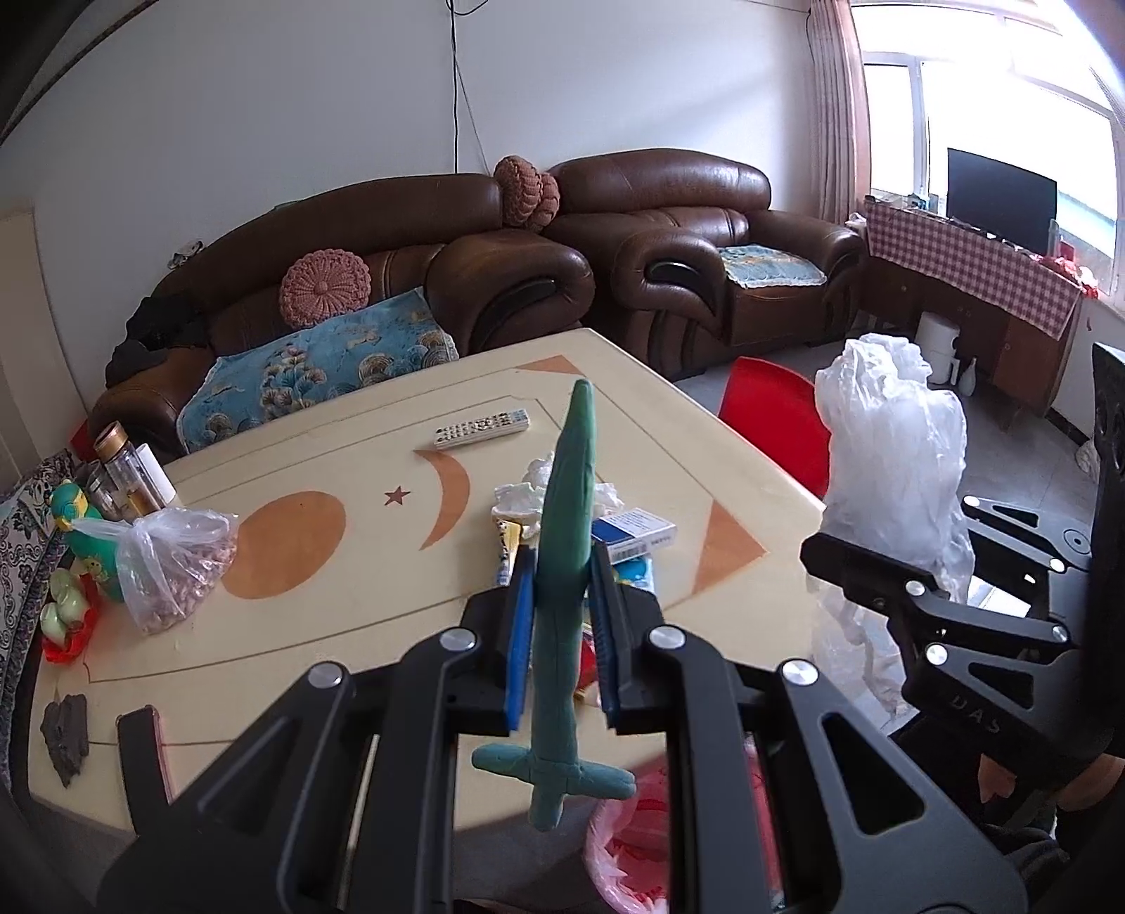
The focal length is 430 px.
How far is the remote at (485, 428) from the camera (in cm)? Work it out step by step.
True size ~ 14.1 cm
Endpoints: (433, 441), (529, 418)
Size in the image = sqrt((529 - 433)**2 + (441 - 418)**2) = 99 px
Depth = focal length * true size / size in the image = 430 * 14.1 / 99 = 61.2 cm
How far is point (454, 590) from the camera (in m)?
0.41
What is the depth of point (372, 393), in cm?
77.6
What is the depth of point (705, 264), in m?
1.38
